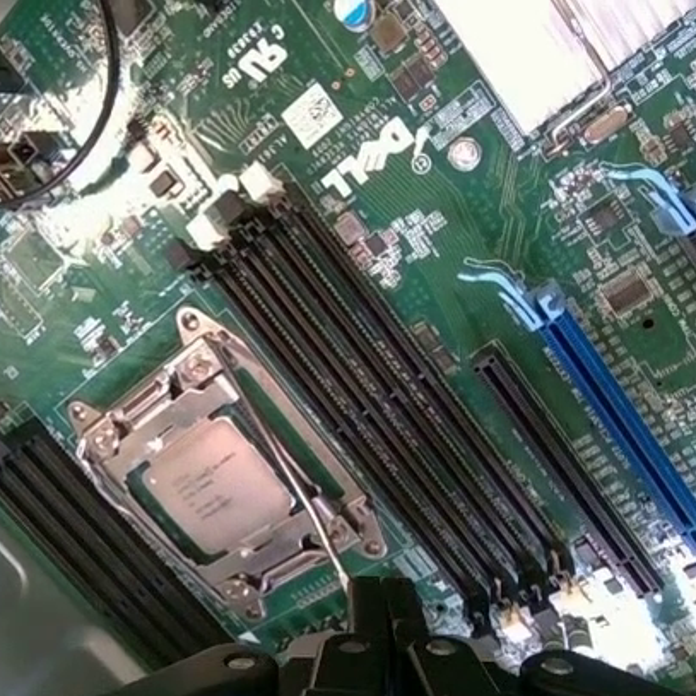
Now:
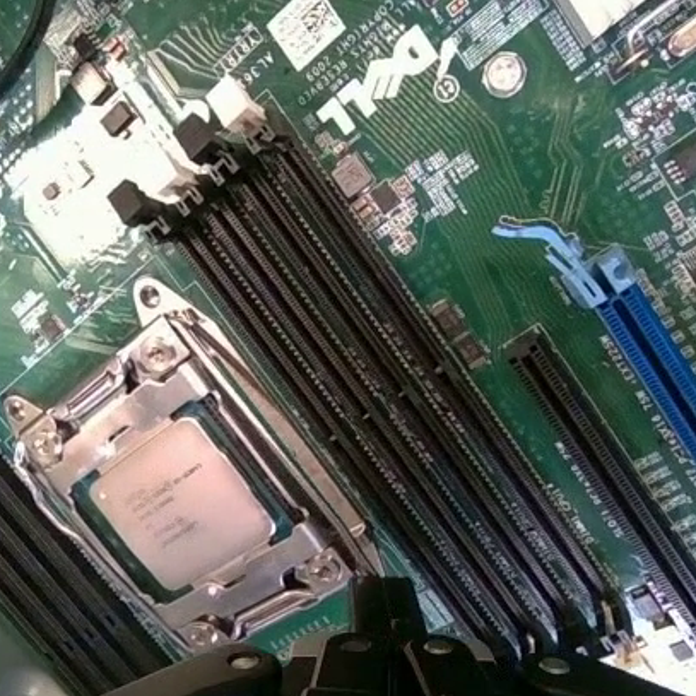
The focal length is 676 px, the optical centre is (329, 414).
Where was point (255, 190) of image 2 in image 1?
[275, 241]
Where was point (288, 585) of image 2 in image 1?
[305, 547]
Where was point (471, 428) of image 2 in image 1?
[446, 419]
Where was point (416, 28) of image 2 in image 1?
[397, 118]
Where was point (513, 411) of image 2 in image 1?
[479, 405]
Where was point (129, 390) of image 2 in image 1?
[173, 397]
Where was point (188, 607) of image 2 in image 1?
[224, 568]
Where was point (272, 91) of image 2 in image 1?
[286, 164]
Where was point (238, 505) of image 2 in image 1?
[264, 485]
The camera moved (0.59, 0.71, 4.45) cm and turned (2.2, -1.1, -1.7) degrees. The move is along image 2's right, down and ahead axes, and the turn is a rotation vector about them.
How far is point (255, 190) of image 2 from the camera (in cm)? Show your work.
Match in image 1: (275, 241)
Lens distortion: small
Without the rotation = (275, 241) rotated by (-2.2, 1.1, 1.7) degrees = (293, 267)
Shift in y = 267 - 190 = 77 px
Pixels from centre = 267 - 414 = -147 px
Depth = (focal length * move down - pixels from centre * move ahead) / shift = (676 * 0.71 - (-147) * 4.45) / 77 = (479.96 - (-654.15)) / 77 = 1134.11 / 77 = 14.7 cm
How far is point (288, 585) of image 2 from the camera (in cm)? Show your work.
Match in image 1: (305, 547)
Lens distortion: small
Without the rotation = (305, 547) rotated by (-2.2, 1.1, 1.7) degrees = (313, 574)
Shift in x = 313 - 288 = 25 px
Pixels from centre = 313 - 329 = -16 px
Depth = (focal length * move right - pixels from centre * move ahead) / shift = (676 * 0.59 - (-16) * 4.45) / 25 = (398.84 - (-71.2)) / 25 = 470.04 / 25 = 18.8 cm
